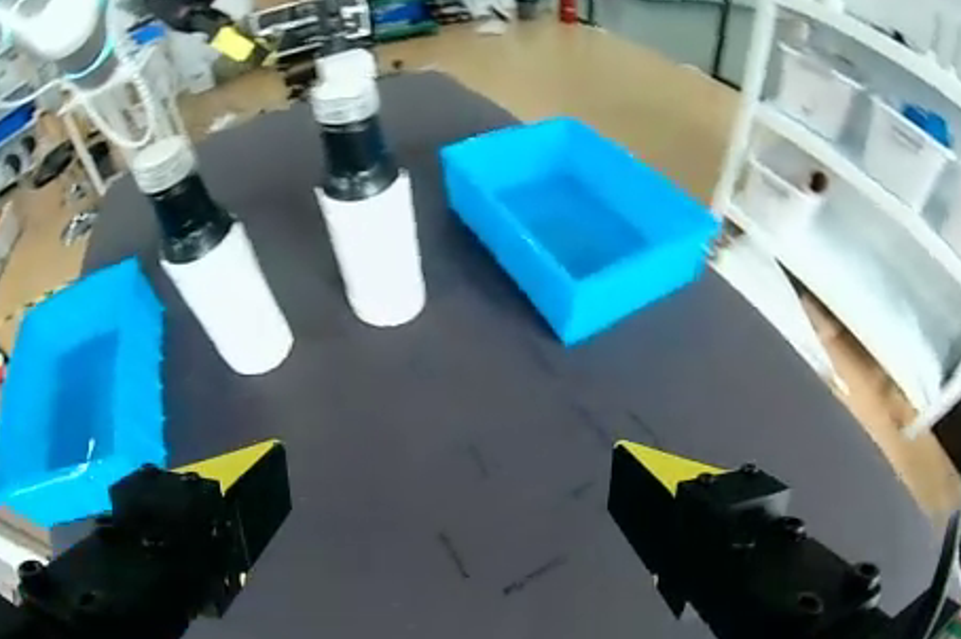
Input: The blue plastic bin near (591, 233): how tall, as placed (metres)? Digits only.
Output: 0.074
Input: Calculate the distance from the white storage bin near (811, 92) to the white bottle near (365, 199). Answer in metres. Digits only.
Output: 1.431
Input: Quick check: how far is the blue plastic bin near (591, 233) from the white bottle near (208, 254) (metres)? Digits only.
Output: 0.350
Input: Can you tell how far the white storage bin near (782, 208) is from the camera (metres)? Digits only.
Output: 1.224
